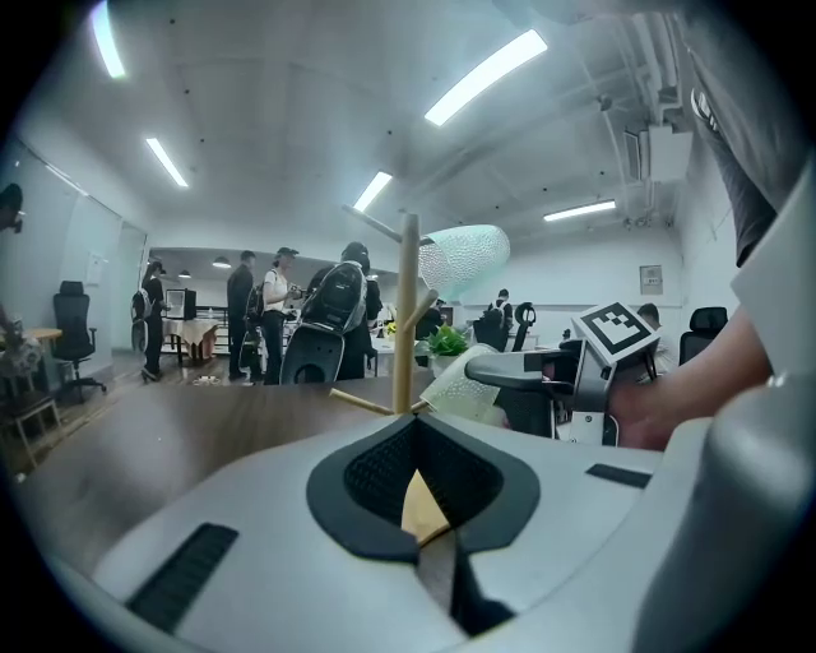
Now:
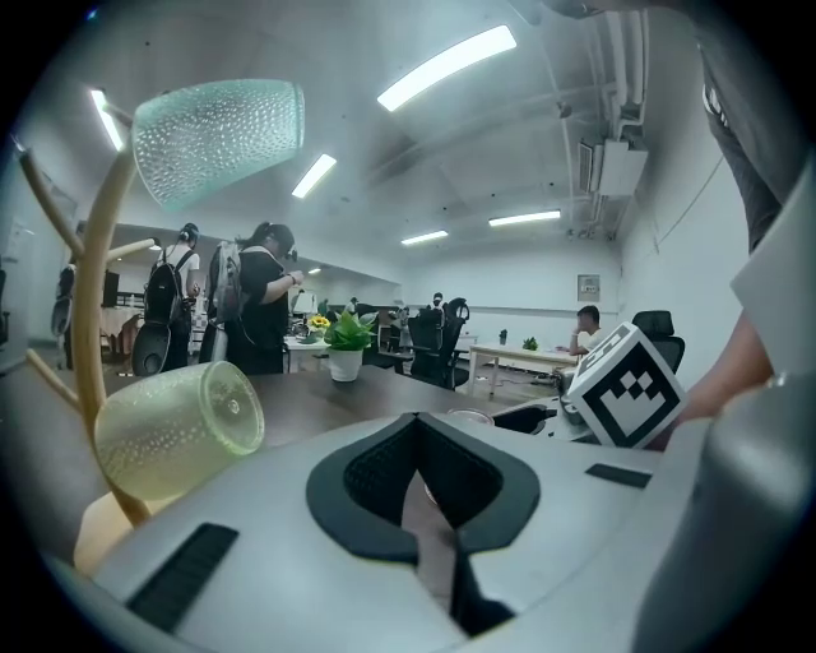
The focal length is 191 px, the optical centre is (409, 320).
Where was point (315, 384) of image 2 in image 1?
[426, 382]
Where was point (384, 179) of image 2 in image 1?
[436, 186]
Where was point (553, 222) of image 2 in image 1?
[609, 212]
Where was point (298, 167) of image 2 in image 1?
[357, 185]
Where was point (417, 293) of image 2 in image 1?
[475, 294]
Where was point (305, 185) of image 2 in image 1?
[364, 200]
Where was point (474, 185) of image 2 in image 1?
[526, 182]
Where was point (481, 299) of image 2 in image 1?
[543, 296]
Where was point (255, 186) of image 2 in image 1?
[315, 206]
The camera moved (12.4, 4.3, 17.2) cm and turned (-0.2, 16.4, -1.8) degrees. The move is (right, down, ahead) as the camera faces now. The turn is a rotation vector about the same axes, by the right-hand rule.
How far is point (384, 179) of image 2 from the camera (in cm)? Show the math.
Same point in image 1: (436, 186)
Lens distortion: too large to triangulate
Depth by eye ≈ 299.7 cm
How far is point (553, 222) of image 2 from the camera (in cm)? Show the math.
Same point in image 1: (609, 212)
Lens distortion: too large to triangulate
Depth by eye ≈ 330.5 cm
